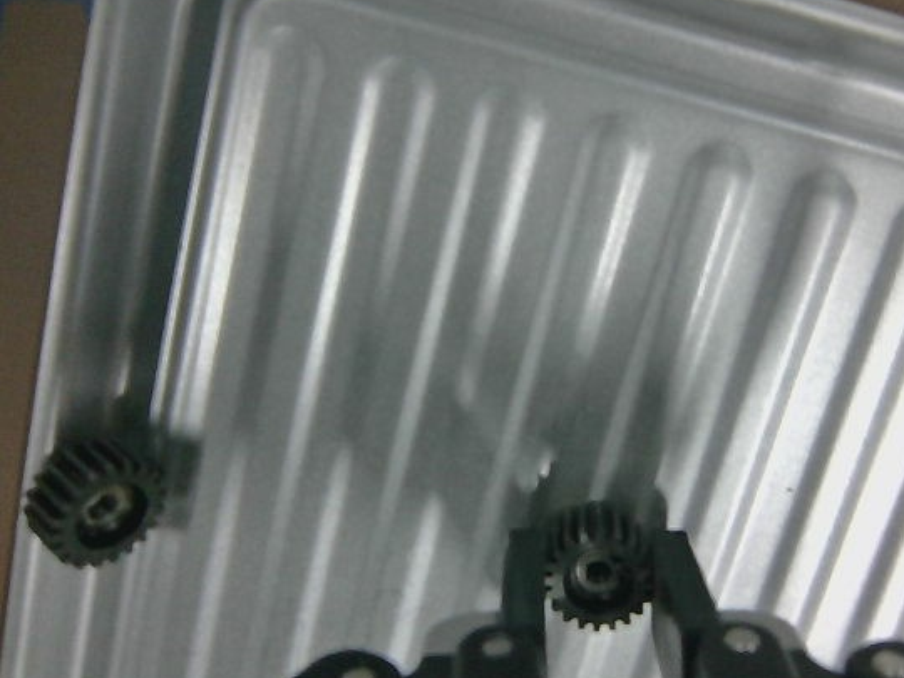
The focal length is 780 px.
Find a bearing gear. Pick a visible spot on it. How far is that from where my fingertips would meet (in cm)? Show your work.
Where the fingertips would meet: pixel (596, 580), depth ≈ 16.0 cm
Bearing gear: pixel (94, 501), depth ≈ 14.4 cm
Forward = object depth - fingertip depth = 14.4 - 16.0 = -1.6 cm
Right of the fingertips ≈ -9.4 cm
Down from the fingertips ≈ -2.0 cm
Distance = √(forward² + right² + down²) = √((-1.6)² + (-9.4)² + (-2.0)²) = 9.7 cm
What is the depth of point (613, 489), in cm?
15.8
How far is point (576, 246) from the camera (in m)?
0.148
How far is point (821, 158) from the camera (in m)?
0.145
